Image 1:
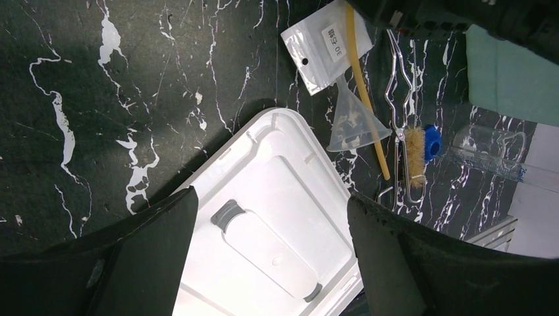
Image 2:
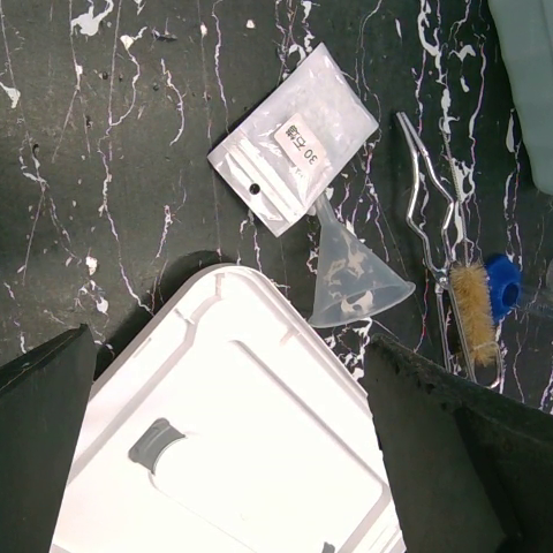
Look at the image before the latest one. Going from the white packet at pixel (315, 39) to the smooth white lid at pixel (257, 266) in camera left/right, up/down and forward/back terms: 0.053 metres to the left, 0.215 metres down and 0.060 metres forward.
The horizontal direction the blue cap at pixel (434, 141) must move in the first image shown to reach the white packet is left.
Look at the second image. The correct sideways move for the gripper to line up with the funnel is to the right.
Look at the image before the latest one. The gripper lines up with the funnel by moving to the right.
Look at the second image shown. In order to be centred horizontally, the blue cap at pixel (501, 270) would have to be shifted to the left.
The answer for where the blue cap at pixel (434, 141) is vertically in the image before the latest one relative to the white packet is down.
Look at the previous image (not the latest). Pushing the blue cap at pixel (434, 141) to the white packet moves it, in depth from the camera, closer
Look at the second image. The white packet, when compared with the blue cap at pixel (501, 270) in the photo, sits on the left.
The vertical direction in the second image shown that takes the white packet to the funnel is down.
